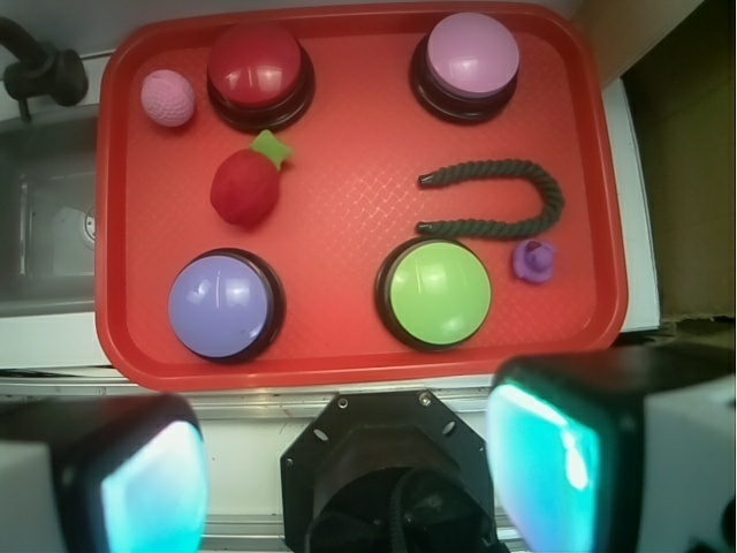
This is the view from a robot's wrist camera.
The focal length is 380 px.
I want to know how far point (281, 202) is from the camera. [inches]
11.8 in
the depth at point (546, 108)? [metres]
0.311 m
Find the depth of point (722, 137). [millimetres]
258 mm
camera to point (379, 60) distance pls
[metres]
0.311 m
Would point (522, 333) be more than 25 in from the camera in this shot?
no
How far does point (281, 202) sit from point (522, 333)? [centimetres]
21.6 cm
